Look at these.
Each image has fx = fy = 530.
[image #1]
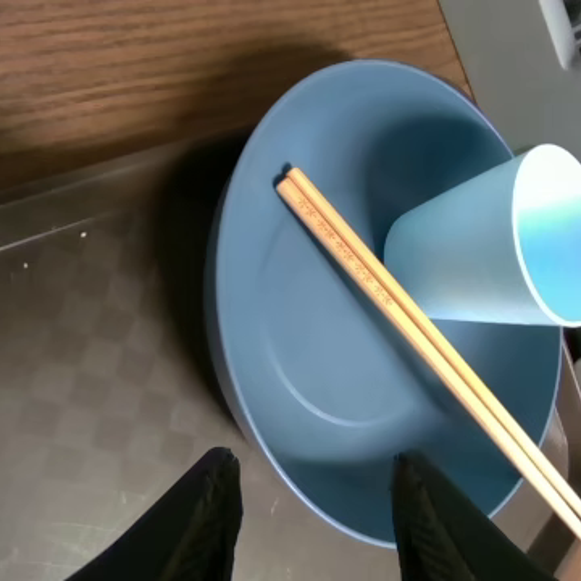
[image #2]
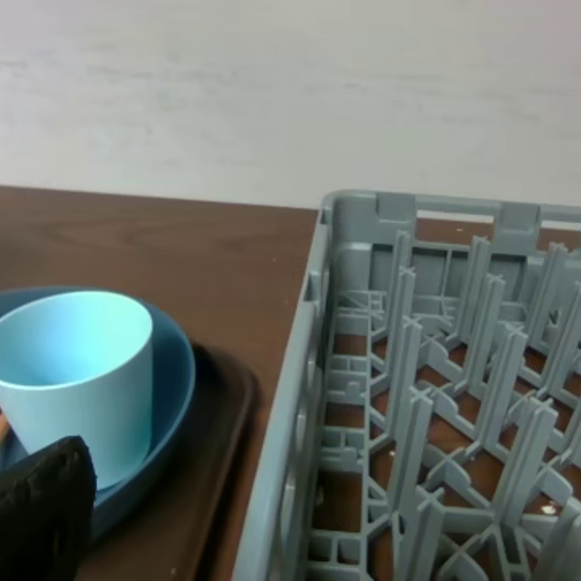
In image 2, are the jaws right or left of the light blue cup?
right
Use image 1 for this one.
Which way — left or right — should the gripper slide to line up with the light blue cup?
right
